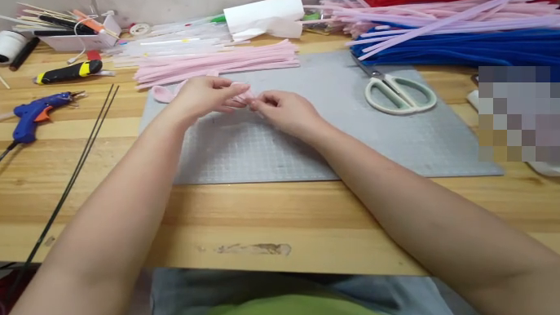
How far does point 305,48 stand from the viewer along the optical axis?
19.18 inches

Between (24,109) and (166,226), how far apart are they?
0.363 m

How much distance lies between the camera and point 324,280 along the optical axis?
16.50 inches

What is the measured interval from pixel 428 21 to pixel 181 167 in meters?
0.489

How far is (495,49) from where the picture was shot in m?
0.430

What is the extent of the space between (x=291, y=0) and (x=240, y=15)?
0.101m

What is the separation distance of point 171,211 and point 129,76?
336 millimetres

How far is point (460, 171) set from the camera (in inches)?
15.50

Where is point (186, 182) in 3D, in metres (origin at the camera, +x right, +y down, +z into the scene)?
(-0.123, 0.045, 0.345)

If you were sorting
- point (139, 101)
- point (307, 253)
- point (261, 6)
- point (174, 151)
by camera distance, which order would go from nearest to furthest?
point (174, 151) < point (307, 253) < point (139, 101) < point (261, 6)

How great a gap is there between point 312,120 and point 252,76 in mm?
198

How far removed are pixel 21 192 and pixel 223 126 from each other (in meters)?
0.315

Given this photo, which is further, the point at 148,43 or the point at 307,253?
the point at 148,43

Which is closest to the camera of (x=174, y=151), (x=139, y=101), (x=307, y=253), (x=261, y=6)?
(x=174, y=151)

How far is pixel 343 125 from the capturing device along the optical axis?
0.409 m

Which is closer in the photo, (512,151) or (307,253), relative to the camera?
(307,253)

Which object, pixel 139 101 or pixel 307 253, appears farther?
pixel 139 101

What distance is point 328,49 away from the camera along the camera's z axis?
1.600 ft

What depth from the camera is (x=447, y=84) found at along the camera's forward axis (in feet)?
1.485

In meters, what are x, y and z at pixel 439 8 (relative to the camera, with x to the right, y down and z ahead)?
(0.261, -0.322, 0.441)

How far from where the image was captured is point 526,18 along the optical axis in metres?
0.466

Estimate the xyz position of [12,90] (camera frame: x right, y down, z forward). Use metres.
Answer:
(-0.543, -0.165, 0.390)

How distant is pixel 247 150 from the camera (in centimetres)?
37.1
